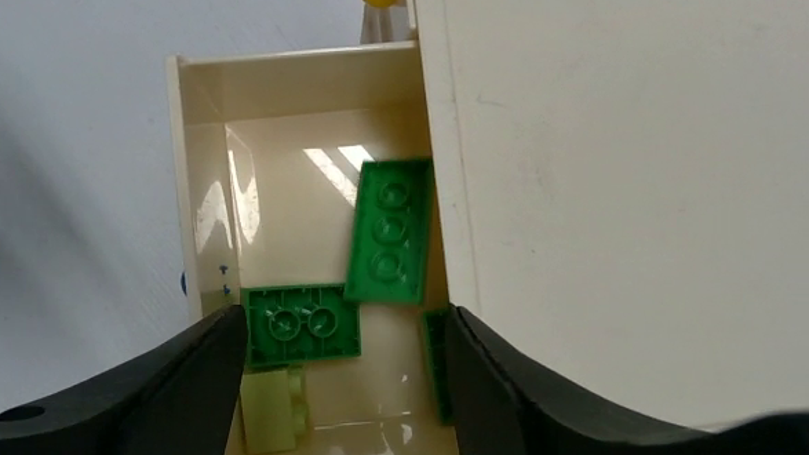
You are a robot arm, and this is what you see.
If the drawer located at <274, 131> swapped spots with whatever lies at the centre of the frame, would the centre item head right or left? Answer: Left
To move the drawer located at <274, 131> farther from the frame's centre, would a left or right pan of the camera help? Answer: Right
